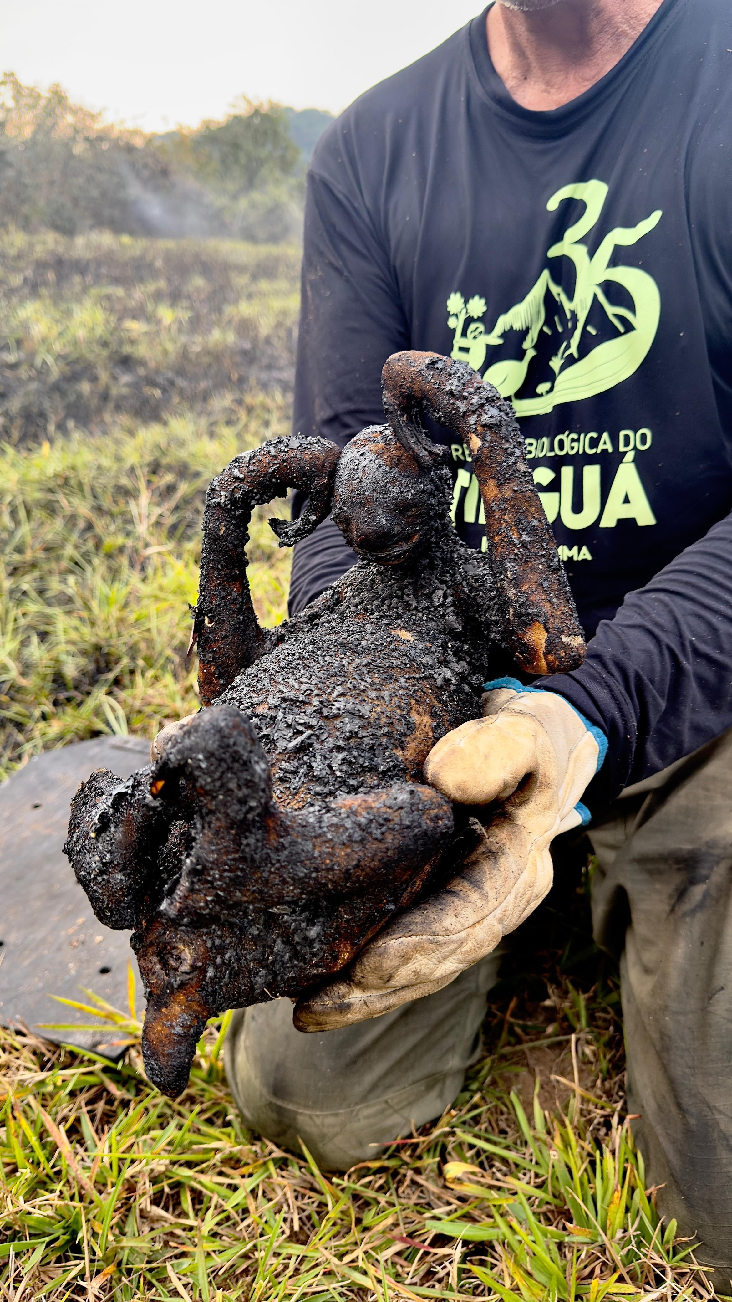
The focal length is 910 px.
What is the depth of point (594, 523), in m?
0.756
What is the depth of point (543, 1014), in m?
0.806
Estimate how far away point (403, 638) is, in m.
0.581
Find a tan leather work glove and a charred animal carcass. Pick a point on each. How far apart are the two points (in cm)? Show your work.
Tan leather work glove: pixel (495, 871), depth ~ 54.1 cm
Charred animal carcass: pixel (322, 712), depth ~ 51.9 cm
Offset across the image ~ 13.9 cm
Depth offset = 54.1 - 51.9 = 2.2 cm
Straight-line distance = sqrt(offset across the image**2 + depth offset**2) = sqrt(13.9**2 + 2.2**2) = 14.1 cm
